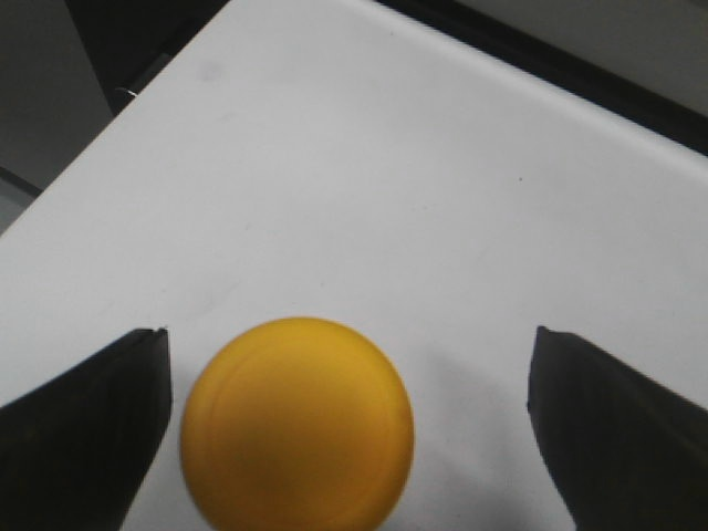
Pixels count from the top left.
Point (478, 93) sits nine inches from the camera.
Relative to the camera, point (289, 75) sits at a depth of nine inches.
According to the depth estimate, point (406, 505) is six inches from the camera.
